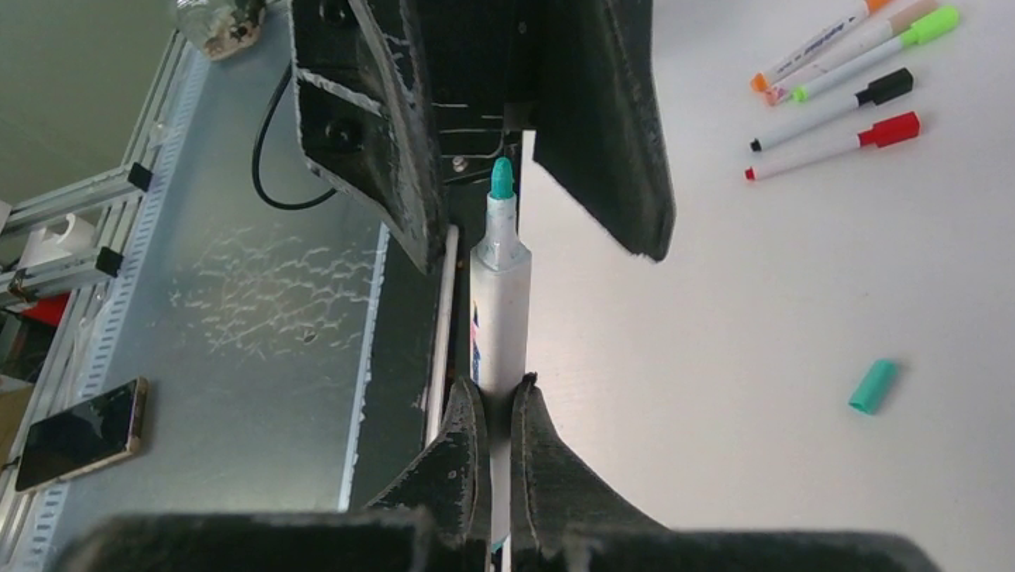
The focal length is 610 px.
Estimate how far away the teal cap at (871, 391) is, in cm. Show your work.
Physical size ≈ 3.3 cm
Opposite edges: (859, 410), (891, 362)
Size in the image = sqrt((891 - 859)^2 + (410 - 362)^2) = 58 px
Depth = focal length * physical size / size in the image = 610 * 3.3 / 58 = 34.7 cm
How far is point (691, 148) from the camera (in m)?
0.449
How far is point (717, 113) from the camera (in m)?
0.453
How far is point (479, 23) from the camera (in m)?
0.169
